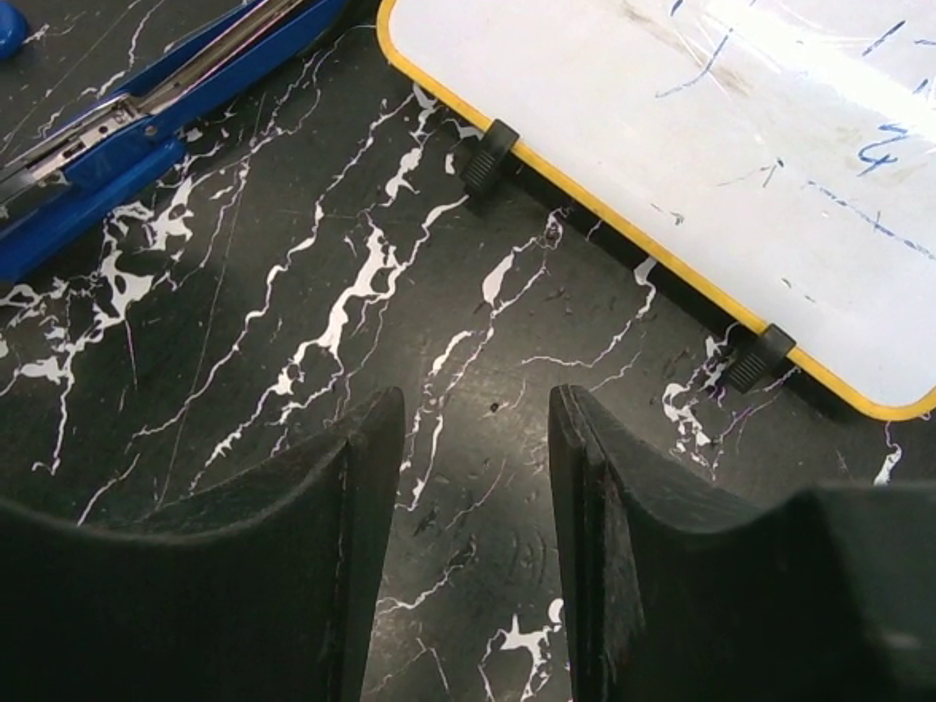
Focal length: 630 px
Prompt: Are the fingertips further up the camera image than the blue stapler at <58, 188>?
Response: No.

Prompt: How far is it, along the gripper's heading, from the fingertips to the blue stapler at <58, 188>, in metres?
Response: 0.150 metres.

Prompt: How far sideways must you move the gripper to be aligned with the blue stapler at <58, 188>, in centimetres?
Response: Left: 19.6 centimetres.

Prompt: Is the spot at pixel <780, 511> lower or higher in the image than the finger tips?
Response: Lower.

